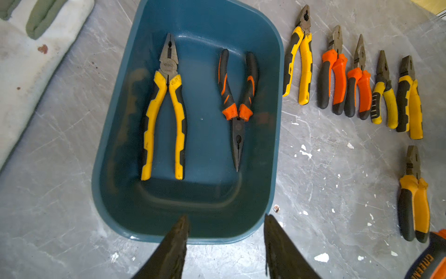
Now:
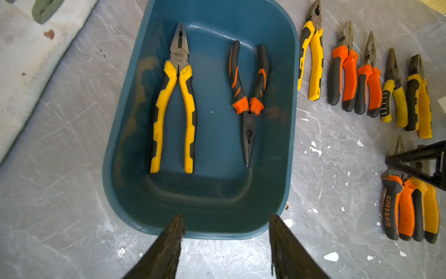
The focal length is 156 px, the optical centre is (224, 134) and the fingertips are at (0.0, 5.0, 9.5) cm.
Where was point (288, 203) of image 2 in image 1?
[278, 206]
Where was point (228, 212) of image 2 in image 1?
[218, 217]
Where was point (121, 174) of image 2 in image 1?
[112, 182]
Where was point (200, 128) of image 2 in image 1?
[190, 135]
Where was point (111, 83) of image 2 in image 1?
[104, 94]
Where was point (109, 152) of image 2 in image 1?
[98, 162]
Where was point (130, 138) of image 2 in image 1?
[121, 148]
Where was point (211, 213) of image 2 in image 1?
[200, 218]
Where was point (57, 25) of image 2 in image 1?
[50, 40]
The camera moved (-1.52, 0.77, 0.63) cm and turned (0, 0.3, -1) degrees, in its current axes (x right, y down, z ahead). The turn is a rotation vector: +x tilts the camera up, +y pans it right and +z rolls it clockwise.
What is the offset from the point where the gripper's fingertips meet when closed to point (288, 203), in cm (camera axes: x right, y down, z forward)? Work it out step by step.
In image 1: (278, 206)
Lens distortion: small
Without the rotation = (278, 206) rotated by (0, -0.3, 1) degrees = (276, 207)
Disparity in x = 276 - 288 = -12 px
Pixels from centre = 276 - 224 = 52 px
Depth = (focal length * move right - pixels from centre * move ahead) / disparity = (156 * (-1.52) - 52 * 0.63) / (-12) = (-237.12 - 32.76) / (-12) = -269.88 / (-12) = 22.5 cm
Right of the camera: about 9.2 cm
Down from the camera: about 9.3 cm
Offset = (right, down, depth) - fingertips = (9.2, 9.3, 22.5) - (0.0, 5.0, 9.5) = (9.2, 4.3, 13.0) cm
If I closed now, would that point be between the fingertips? no
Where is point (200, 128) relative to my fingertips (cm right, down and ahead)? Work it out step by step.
In image 1: (190, 135)
Lens distortion: small
Without the rotation = (190, 135) rotated by (0, -0.3, 1) degrees = (189, 134)
Disparity in x = 189 - 200 = -11 px
Pixels from centre = 189 - 224 = -35 px
Depth = (focal length * move right - pixels from centre * move ahead) / disparity = (156 * (-1.52) - (-35) * 0.63) / (-11) = (-237.12 - (-22.05)) / (-11) = -215.07 / (-11) = 19.6 cm
Right of the camera = (x - centre x) * depth / focal length = (200 - 224) * 19.6 / 156 = -3.0 cm
Down from the camera = (y - centre y) * depth / focal length = (128 - 134) * 19.6 / 156 = -0.8 cm
Offset = (right, down, depth) - fingertips = (-3.0, -0.8, 19.6) - (0.0, 5.0, 9.5) = (-3.0, -5.8, 10.1) cm
If I closed now, would that point be between the fingertips? no
